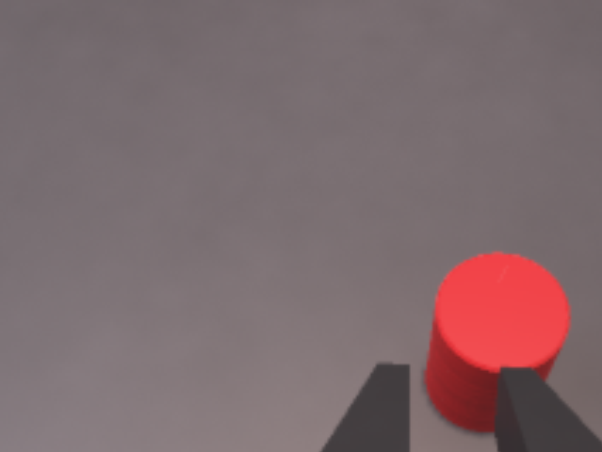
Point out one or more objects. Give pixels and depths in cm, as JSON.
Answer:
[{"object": "cylinder", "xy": [490, 334], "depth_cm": 19.9}]

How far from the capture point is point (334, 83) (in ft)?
1.035

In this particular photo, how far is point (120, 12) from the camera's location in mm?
350

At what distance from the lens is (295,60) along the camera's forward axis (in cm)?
32.4

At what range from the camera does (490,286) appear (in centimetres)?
20.7

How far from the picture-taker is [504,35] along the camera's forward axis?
32.6 centimetres

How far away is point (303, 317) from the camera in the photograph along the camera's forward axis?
258mm

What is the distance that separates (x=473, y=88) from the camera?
1.014ft
